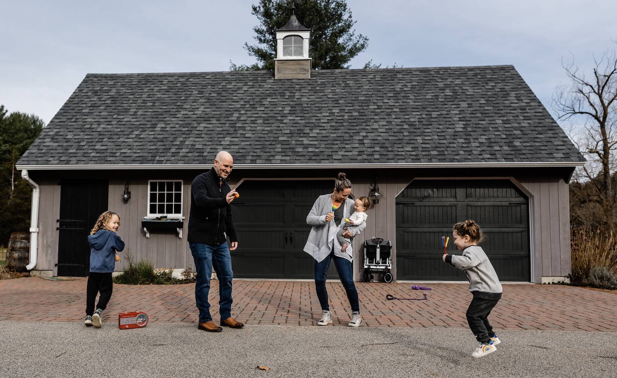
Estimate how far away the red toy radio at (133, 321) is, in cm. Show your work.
Opposite edges: (118, 321), (148, 318)
Real size ≈ 31.0 cm
Size in pixels = sqrt((148 - 118)^2 + (321 - 318)^2) = 30 px
Focal length ≈ 450 px
Depth = focal length * real size / size in pixels = 450 * 31.0 / 30 = 465.0 cm
